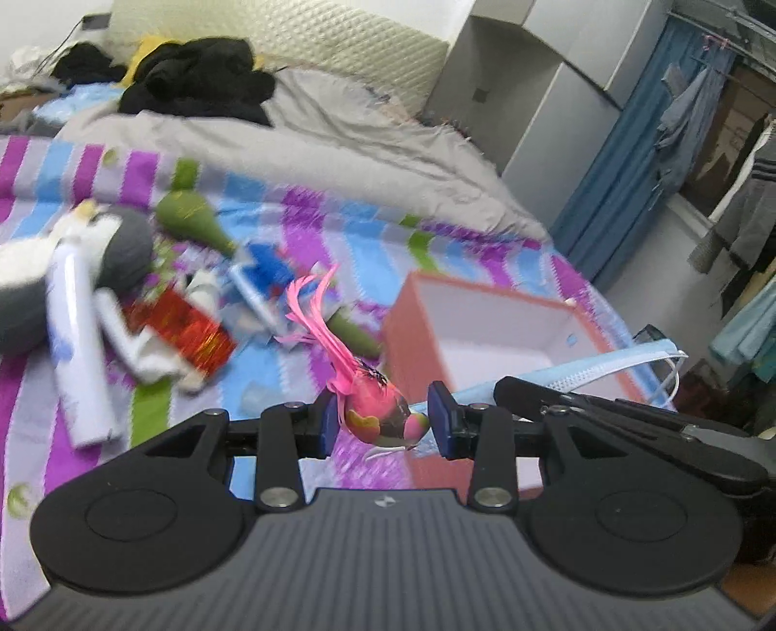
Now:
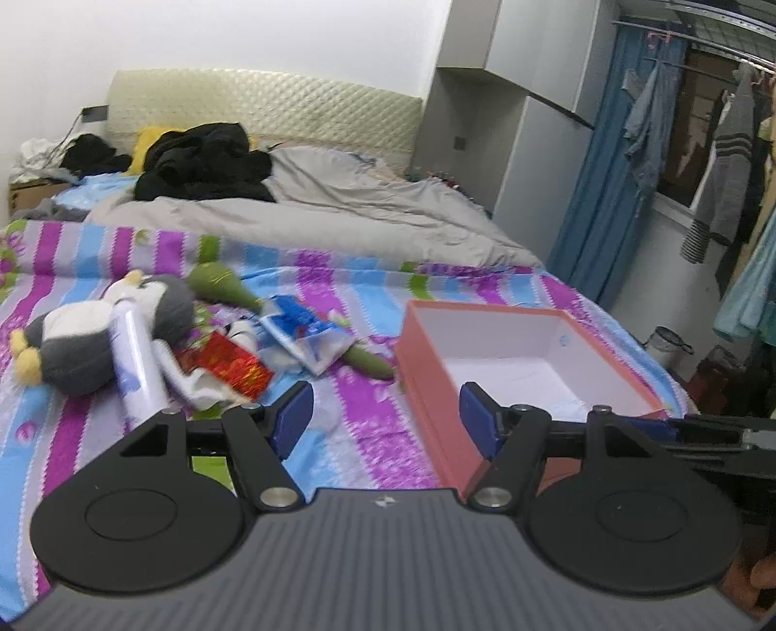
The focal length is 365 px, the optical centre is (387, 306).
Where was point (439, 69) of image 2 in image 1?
[472, 17]
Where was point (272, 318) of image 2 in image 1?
[243, 269]
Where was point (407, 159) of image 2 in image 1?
[422, 102]
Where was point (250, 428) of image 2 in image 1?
on the gripper
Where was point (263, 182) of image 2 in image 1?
[262, 104]
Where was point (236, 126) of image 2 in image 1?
[242, 42]
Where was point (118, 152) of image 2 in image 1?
[114, 61]
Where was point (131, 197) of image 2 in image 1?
[115, 109]
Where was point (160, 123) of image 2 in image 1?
[163, 33]
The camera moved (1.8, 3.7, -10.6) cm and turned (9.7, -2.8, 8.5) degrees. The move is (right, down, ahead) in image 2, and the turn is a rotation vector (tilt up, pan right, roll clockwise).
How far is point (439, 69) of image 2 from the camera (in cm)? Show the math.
Match in image 1: (472, 17)
Lens distortion: too large to triangulate
Estimated depth ≈ 193.3 cm
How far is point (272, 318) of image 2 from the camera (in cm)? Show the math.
Match in image 1: (243, 269)
Lens distortion: too large to triangulate
Estimated depth ≈ 58.4 cm
